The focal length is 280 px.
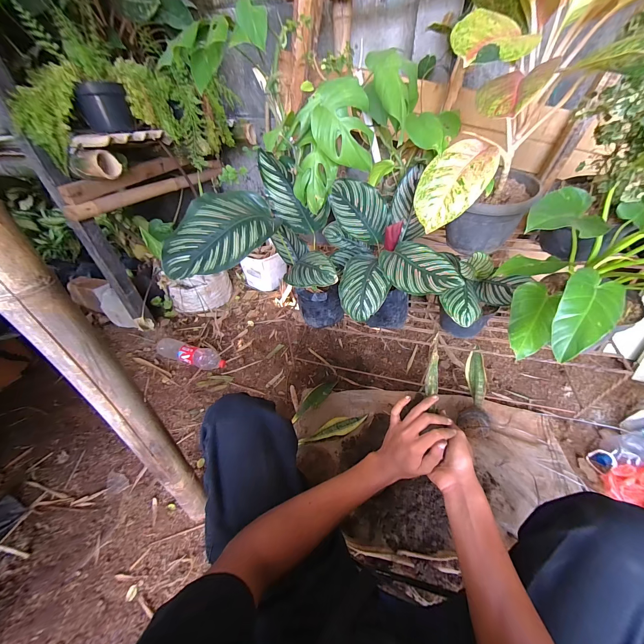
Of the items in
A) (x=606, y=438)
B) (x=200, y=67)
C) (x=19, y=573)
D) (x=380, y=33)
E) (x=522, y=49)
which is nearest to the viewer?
(x=522, y=49)

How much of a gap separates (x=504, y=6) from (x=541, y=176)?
27.06 inches

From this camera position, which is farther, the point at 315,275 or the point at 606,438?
the point at 606,438

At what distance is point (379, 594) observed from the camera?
1.614ft

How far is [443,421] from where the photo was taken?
456mm

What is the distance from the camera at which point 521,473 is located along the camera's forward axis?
2.680ft

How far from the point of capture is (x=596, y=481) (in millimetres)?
806

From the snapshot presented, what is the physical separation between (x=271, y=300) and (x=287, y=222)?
0.823 meters

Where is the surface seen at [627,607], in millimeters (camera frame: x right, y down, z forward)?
(329, 308, 297)

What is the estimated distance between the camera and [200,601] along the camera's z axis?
290mm

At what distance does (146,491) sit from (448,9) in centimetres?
195.1

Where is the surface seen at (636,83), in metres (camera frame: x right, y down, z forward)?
(0.564, -0.427, 0.494)

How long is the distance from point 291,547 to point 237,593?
8.4 cm

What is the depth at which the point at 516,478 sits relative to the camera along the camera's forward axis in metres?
0.811

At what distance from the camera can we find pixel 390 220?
0.752m

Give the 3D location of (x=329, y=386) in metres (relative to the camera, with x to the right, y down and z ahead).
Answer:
(0.029, 0.253, 1.087)

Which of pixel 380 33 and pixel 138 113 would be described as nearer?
pixel 138 113

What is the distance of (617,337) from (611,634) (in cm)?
116.5

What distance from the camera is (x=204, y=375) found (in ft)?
3.888

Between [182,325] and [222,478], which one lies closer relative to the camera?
[222,478]

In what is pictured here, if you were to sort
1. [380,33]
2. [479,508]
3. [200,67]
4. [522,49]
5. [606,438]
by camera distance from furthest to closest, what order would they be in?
[380,33] → [606,438] → [200,67] → [522,49] → [479,508]

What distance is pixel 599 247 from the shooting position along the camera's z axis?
2.205ft

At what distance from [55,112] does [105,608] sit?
1.312m
